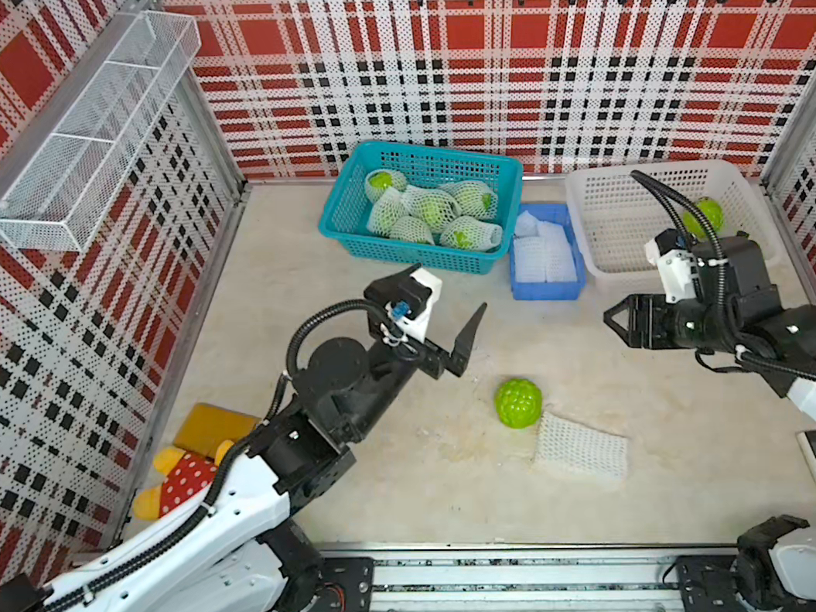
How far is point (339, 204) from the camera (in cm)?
107.9
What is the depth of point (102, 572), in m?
0.439
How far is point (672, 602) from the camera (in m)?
0.742
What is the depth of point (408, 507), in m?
0.822
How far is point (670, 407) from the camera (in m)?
0.910
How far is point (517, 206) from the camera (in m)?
1.053
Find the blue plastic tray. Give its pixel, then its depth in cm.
(557, 213), 112.4 cm
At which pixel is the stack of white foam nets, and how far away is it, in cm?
(542, 252), 105.8 cm
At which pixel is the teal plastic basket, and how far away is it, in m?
(345, 210), 1.102 m
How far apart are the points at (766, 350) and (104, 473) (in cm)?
92.5
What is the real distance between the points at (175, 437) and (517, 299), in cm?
59.4
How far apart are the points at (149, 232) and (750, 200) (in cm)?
108.1
